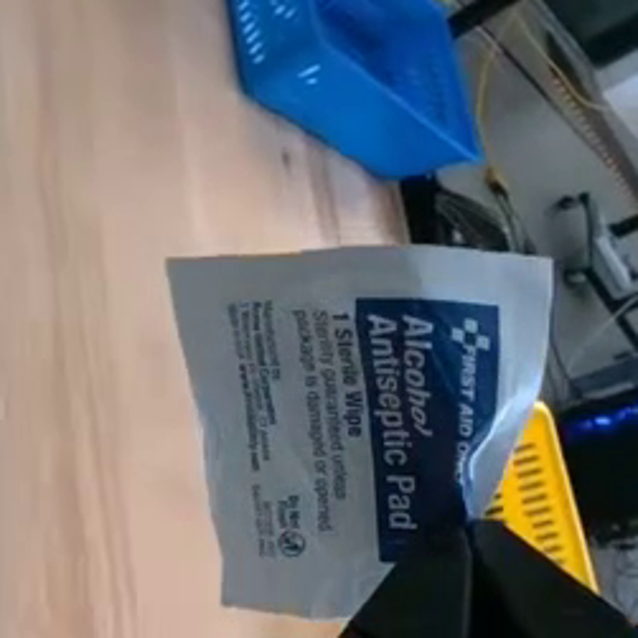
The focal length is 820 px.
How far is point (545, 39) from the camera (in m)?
4.007
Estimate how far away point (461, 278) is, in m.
0.106
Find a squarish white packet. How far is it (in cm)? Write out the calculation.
Position in the image: (362, 428)
Edge pixels: (204, 442), (521, 422)
Apparent span = √((521 - 204)² + (442 - 422)²) = 318 px
Actual span ≈ 4.5 cm
Depth = focal length · actual span / apparent span = 820 · 4.5 / 318 = 11.6 cm
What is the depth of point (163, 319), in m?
0.302
